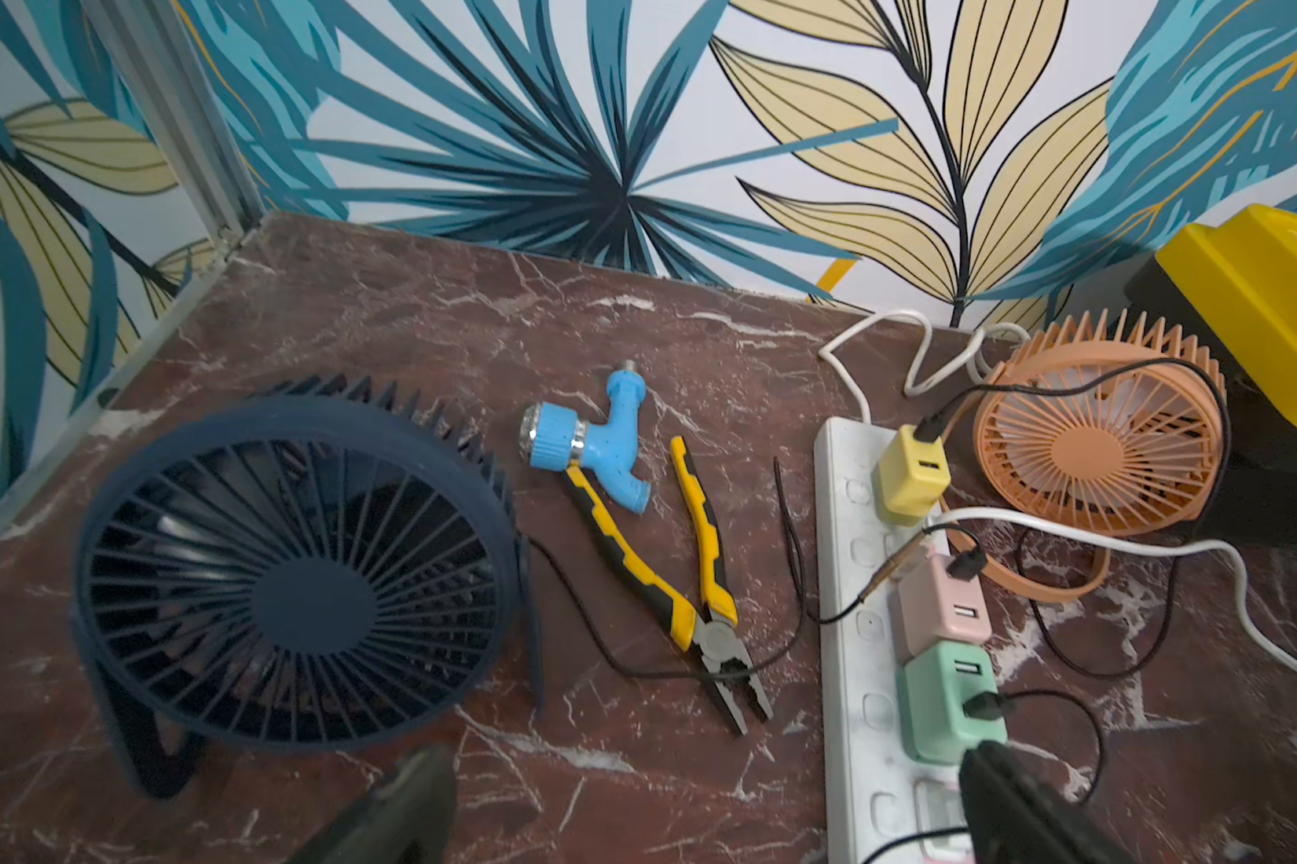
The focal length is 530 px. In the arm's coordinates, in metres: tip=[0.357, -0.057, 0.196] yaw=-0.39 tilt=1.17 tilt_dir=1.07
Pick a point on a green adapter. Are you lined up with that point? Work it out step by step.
Green adapter: at (945, 706)
Going straight down, the gripper lands at: (606, 860)
Offset right in the image ≈ 0.135 m
Offset up in the image ≈ 0.048 m
Image right, in the arm's axes = (cos(yaw), sin(yaw)) = (cos(-0.39), sin(-0.39)) = (0.925, -0.380)
Image up, in the arm's axes = (-sin(yaw), cos(yaw)) = (0.380, 0.925)
Move = offset right × image right + offset up × image up = 0.135 × (0.925, -0.380) + 0.048 × (0.380, 0.925) = (0.143, -0.007) m
Target = tip + move = (0.357, -0.057) + (0.143, -0.007) = (0.500, -0.064) m
Distance to move = √(0.143² + (-0.007)²) = 0.143 m
Lined up (within 0.02 m)? 0.143 ≥ 0.02, so no
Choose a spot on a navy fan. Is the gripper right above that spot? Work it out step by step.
Navy fan: at (297, 583)
Going straight down, the gripper lands at: (606, 860)
Offset right in the image ≈ -0.121 m
Offset up in the image ≈ 0.064 m
Image right, in the arm's axes = (cos(yaw), sin(yaw)) = (cos(-0.39), sin(-0.39)) = (0.925, -0.380)
Image up, in the arm's axes = (-sin(yaw), cos(yaw)) = (0.380, 0.925)
Move = offset right × image right + offset up × image up = -0.121 × (0.925, -0.380) + 0.064 × (0.380, 0.925) = (-0.088, 0.105) m
Target = tip + move = (0.357, -0.057) + (-0.088, 0.105) = (0.269, 0.048) m
Distance to move = √((-0.088)² + 0.105²) = 0.137 m
Lined up (within 0.02 m)? 0.137 ≥ 0.02, so no
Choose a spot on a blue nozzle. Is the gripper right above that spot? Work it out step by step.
Blue nozzle: at (599, 441)
Going straight down, the gripper lands at: (606, 860)
Offset right in the image ≈ -0.031 m
Offset up in the image ≈ 0.196 m
Image right, in the arm's axes = (cos(yaw), sin(yaw)) = (cos(-0.39), sin(-0.39)) = (0.925, -0.380)
Image up, in the arm's axes = (-sin(yaw), cos(yaw)) = (0.380, 0.925)
Move = offset right × image right + offset up × image up = -0.031 × (0.925, -0.380) + 0.196 × (0.380, 0.925) = (0.046, 0.193) m
Target = tip + move = (0.357, -0.057) + (0.046, 0.193) = (0.403, 0.136) m
Distance to move = √(0.046² + 0.193²) = 0.198 m
Lined up (within 0.02 m)? 0.198 ≥ 0.02, so no
